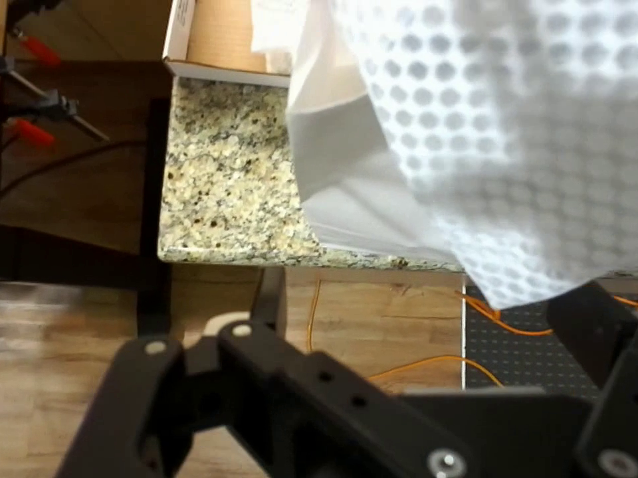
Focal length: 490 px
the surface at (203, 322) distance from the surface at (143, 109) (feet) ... 2.0
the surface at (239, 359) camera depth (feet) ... 0.3
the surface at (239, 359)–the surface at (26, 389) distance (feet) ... 4.7
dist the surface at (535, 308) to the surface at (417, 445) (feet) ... 4.1
